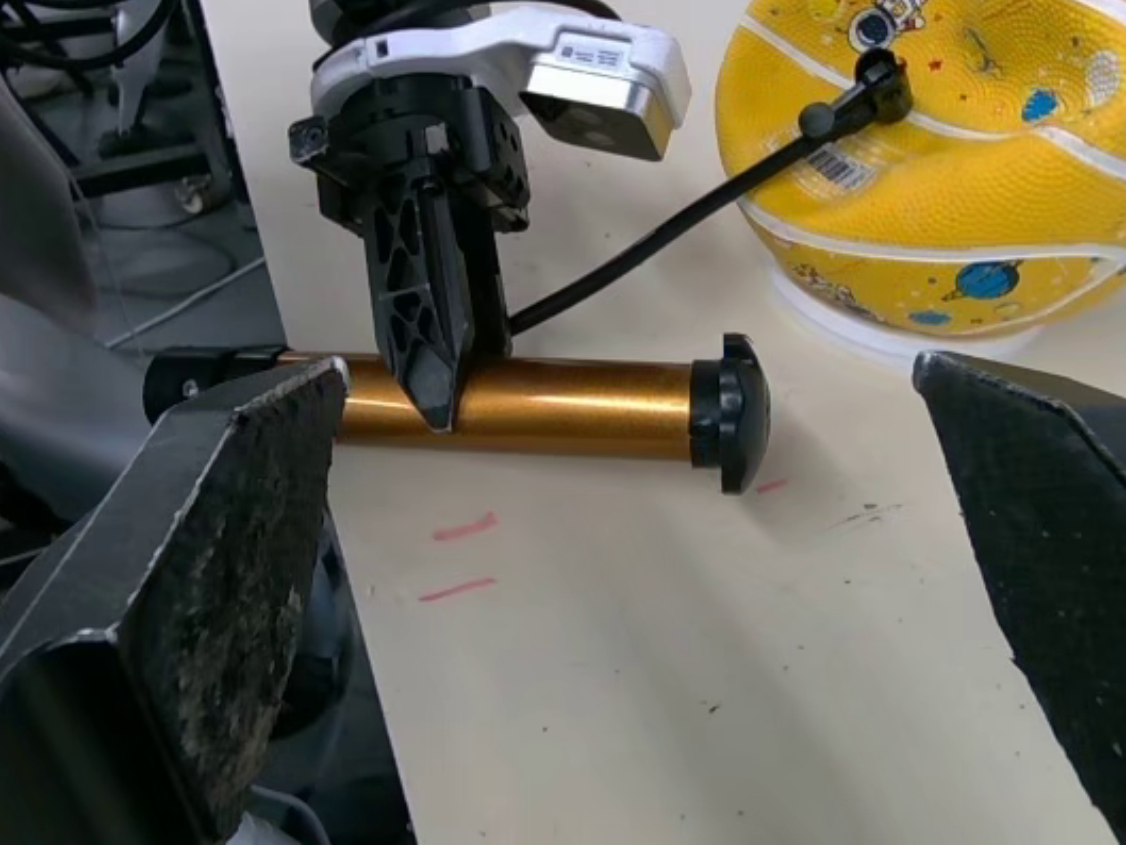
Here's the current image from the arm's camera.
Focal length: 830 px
<question>In image coordinates where x increases rightward, what sign, negative or positive, does the horizontal displacement from the black end cap at (731, 392) to the copper tube have?</question>
<answer>negative</answer>
<question>To make the copper tube bump the black end cap at (731, 392) by a sideways shove, should the shove go rightward or leftward, as the camera sees it?</question>
<answer>rightward</answer>
